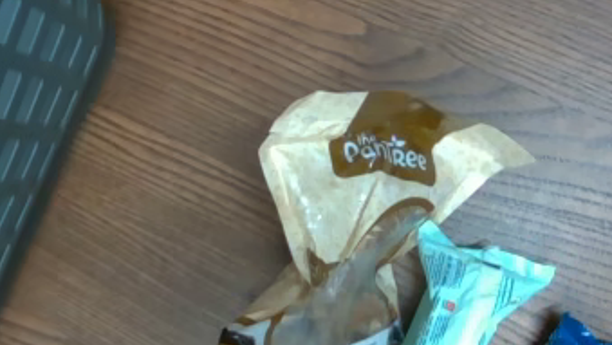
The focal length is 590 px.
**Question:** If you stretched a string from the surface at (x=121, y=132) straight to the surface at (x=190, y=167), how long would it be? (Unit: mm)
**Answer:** Around 56 mm.

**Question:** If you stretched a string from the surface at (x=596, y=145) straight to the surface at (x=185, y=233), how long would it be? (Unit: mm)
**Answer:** Around 273 mm.

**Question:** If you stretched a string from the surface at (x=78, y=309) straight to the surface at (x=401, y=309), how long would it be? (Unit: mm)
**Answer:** Around 228 mm.

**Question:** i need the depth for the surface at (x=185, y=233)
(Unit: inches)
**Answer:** 16 in, roughly.

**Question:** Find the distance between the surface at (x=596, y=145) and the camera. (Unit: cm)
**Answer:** 37 cm from the camera.

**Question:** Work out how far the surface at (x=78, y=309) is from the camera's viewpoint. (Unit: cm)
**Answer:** The camera is 41 cm from the surface at (x=78, y=309).

